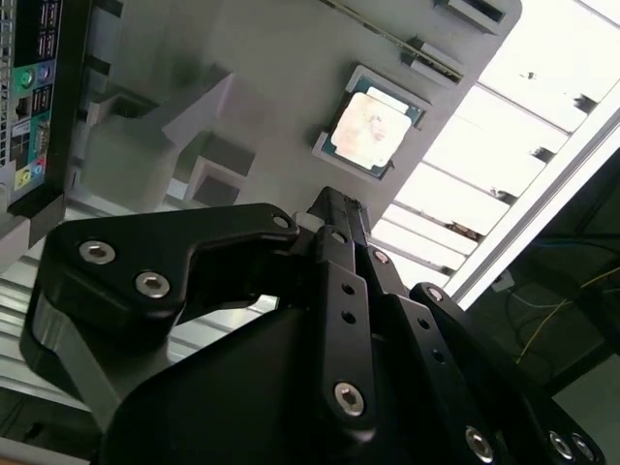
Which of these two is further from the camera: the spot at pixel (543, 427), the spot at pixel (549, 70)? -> the spot at pixel (549, 70)
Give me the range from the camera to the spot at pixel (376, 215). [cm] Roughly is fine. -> around 30 cm
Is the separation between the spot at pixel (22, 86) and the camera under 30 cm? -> yep
